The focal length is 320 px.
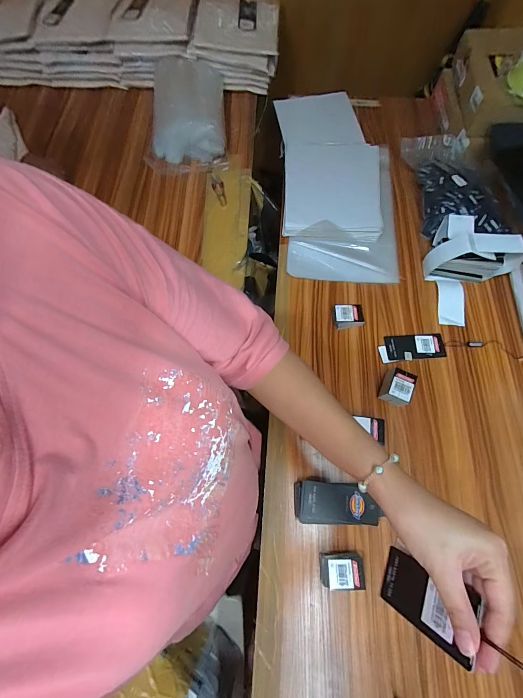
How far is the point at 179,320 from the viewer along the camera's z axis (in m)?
0.279

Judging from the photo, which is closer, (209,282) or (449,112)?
(209,282)

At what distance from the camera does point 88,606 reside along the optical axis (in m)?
0.190

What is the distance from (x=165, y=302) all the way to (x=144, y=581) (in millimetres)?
204

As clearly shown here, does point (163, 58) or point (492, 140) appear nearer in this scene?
point (492, 140)

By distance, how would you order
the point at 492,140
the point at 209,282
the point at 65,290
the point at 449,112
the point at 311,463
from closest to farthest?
the point at 65,290
the point at 209,282
the point at 311,463
the point at 492,140
the point at 449,112

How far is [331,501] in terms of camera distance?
0.470 meters

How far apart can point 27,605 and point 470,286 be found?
787 millimetres

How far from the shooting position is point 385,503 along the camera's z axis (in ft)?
0.887

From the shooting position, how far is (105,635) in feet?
0.652

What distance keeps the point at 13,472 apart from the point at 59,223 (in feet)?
0.454

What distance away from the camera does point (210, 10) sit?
2.653 ft

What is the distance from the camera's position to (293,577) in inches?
18.53

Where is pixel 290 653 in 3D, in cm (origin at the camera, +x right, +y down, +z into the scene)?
(3.9, 41.7, 43.6)

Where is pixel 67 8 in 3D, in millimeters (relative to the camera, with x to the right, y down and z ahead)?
(-501, -878, 823)

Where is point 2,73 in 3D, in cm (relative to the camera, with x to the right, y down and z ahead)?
(-72.9, -77.5, 89.7)

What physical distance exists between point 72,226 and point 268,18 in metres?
1.024

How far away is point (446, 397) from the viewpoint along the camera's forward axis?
0.572m

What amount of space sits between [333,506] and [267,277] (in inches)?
20.93

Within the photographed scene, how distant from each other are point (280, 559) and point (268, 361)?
33.3 cm

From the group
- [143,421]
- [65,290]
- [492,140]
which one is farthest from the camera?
[492,140]

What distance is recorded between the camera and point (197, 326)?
299 mm
